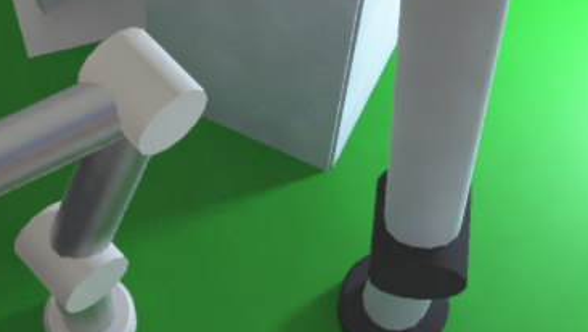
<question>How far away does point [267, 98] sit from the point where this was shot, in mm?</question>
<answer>1055</answer>
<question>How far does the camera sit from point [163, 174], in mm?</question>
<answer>1115</answer>
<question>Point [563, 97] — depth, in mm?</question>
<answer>1180</answer>
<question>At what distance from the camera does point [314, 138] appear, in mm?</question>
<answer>1080</answer>
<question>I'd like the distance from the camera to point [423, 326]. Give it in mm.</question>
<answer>1022</answer>
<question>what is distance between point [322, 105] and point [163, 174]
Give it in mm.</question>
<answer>189</answer>
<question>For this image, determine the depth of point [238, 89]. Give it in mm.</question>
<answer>1064</answer>
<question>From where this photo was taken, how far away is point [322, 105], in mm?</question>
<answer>1021</answer>
